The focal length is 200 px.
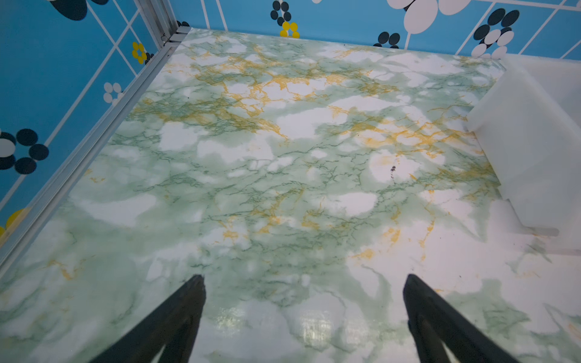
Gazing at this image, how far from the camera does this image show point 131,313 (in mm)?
151

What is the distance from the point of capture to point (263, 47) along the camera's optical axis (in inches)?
13.64

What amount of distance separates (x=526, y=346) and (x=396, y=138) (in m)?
0.199

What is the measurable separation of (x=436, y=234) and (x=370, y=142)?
114mm

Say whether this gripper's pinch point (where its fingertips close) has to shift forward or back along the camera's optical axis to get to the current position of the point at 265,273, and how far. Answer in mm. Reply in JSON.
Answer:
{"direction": "forward", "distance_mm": 76}

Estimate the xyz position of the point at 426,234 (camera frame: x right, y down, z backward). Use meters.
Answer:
(0.120, 0.059, -0.195)

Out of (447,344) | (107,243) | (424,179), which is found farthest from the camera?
(424,179)

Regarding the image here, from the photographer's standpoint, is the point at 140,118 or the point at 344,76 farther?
the point at 344,76

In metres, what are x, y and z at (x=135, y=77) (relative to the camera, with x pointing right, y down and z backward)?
(-0.288, -0.148, -0.352)

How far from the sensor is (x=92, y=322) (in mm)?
148

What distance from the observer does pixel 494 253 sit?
7.43 inches

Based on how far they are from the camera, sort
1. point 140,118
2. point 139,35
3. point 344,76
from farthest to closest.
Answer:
point 139,35 → point 344,76 → point 140,118

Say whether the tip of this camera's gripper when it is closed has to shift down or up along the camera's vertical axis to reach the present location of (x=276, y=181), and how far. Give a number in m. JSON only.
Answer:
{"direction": "up", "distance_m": 0.039}

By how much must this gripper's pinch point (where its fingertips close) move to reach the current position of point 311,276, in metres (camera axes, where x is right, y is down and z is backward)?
(0.010, 0.034, -0.077)

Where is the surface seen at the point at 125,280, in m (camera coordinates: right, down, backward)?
(-0.140, 0.083, -0.161)

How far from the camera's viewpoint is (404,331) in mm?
155

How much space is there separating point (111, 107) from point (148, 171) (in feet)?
0.628

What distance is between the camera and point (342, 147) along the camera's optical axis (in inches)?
9.59

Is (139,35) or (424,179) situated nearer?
(424,179)

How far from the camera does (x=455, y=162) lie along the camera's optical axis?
242mm

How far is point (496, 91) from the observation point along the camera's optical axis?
234 millimetres

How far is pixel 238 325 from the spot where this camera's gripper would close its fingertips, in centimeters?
9.4

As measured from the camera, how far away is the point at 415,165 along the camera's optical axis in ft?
0.776

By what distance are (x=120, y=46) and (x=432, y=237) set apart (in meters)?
0.491

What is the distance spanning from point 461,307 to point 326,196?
138mm

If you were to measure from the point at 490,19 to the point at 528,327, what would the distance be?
45.8 centimetres

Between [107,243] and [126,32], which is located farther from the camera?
[126,32]
